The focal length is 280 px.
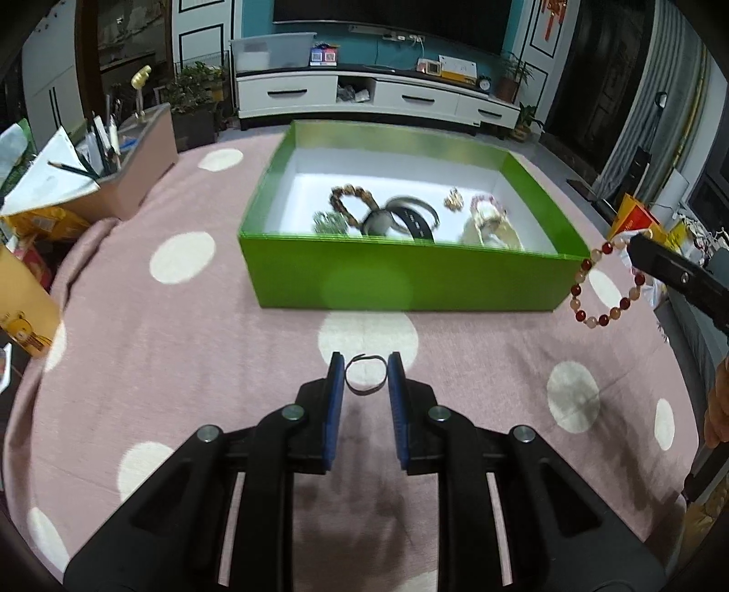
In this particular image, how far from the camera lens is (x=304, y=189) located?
0.999 ft

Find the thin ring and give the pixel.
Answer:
[365, 376]

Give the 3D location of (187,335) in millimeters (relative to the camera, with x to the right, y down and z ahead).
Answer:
(-135, 36, 180)

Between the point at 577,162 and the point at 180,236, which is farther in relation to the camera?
the point at 577,162

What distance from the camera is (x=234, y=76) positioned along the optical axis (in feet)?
3.814

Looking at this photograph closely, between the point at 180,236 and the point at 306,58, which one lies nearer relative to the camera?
the point at 180,236

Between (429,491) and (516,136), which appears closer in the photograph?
(429,491)

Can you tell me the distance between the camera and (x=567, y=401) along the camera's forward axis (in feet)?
0.579

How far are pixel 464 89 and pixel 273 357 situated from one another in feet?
6.743

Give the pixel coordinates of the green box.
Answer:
[401,278]

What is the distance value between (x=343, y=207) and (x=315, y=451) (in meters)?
0.244

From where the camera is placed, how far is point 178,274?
213 millimetres

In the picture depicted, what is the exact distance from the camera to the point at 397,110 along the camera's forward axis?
1561mm

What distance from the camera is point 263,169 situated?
0.333 m

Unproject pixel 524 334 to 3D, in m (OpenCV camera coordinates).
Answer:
(0.140, 0.041, 0.215)

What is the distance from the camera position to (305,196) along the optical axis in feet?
0.970

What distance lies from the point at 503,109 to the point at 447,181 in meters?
2.014

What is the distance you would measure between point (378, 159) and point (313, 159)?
79mm

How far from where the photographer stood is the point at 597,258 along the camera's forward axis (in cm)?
12.4

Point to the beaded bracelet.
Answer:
(606, 292)
